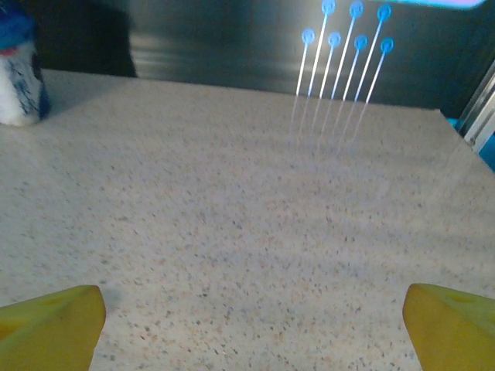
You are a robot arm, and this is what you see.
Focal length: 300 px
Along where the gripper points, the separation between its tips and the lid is 28.4 centimetres.
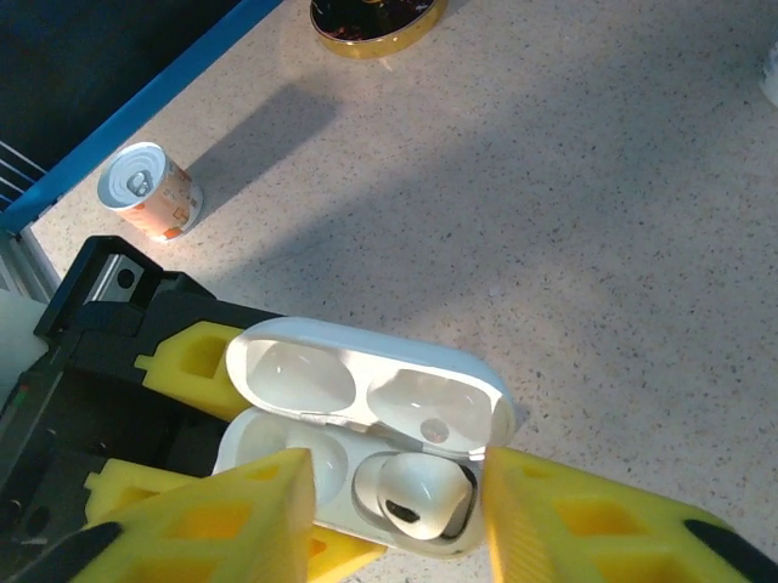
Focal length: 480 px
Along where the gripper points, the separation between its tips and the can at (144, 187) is 36.7 centimetres.
